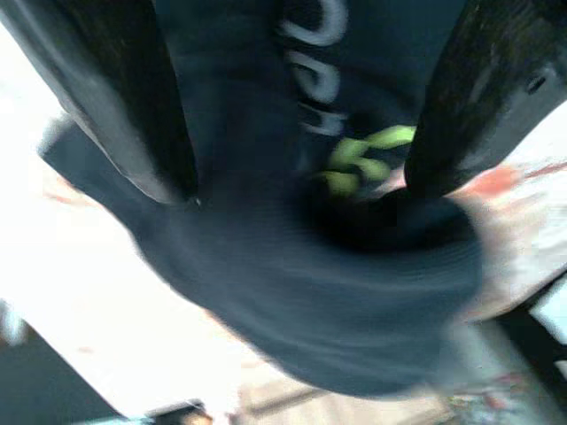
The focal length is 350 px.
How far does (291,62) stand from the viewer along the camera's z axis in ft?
0.533

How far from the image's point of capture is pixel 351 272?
89 millimetres

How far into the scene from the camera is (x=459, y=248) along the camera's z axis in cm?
8.7

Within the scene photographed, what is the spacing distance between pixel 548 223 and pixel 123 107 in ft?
1.731

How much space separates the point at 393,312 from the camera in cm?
9.9

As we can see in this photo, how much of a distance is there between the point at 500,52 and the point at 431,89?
0.024 metres

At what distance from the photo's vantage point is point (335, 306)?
0.097 metres

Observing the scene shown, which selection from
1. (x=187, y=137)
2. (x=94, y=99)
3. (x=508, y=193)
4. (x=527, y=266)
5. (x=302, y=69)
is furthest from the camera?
(x=527, y=266)

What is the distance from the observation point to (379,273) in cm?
8.8

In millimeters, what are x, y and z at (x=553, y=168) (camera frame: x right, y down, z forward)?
(254, -46, 335)

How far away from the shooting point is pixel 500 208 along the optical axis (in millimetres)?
371

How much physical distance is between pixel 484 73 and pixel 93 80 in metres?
0.067

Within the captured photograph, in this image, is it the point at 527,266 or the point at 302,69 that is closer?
the point at 302,69

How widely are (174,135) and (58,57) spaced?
1.13 inches

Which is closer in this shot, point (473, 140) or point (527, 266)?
point (473, 140)

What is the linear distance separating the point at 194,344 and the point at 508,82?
1.455 ft

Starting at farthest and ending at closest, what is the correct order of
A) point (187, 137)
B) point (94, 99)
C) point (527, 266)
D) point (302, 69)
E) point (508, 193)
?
point (527, 266) → point (508, 193) → point (302, 69) → point (187, 137) → point (94, 99)

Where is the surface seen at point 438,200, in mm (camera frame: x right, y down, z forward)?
(40, -4, 92)

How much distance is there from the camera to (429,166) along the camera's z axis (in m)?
0.088

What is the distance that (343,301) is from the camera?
3.77 inches

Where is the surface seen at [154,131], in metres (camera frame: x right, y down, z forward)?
(-0.026, -0.017, 0.071)

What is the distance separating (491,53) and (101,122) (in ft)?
0.228
